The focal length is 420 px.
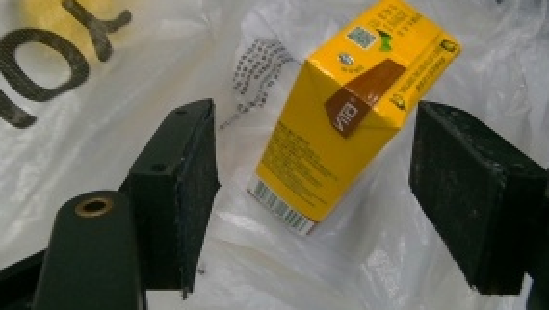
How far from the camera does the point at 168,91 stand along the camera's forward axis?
0.816 feet

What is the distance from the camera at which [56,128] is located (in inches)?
8.91

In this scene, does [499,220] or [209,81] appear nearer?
[499,220]

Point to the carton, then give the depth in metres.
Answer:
(351, 101), 0.142 metres

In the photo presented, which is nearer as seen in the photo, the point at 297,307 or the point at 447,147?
the point at 447,147

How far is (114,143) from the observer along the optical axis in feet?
0.746

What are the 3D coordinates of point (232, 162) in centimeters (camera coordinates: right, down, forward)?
(-2.4, 0.4, 23.4)

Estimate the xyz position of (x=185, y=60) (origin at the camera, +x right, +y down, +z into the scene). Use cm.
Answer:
(-5.5, -5.9, 25.8)

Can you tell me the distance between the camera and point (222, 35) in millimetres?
274

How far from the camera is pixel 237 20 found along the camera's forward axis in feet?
0.927

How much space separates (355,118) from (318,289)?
0.350 ft

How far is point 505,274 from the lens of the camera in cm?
7.7

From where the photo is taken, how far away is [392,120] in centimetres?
13.8

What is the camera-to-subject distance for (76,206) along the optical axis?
2.84 inches

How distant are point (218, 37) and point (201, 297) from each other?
0.161m

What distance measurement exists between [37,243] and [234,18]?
180 mm

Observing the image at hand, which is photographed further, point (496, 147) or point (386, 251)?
point (386, 251)
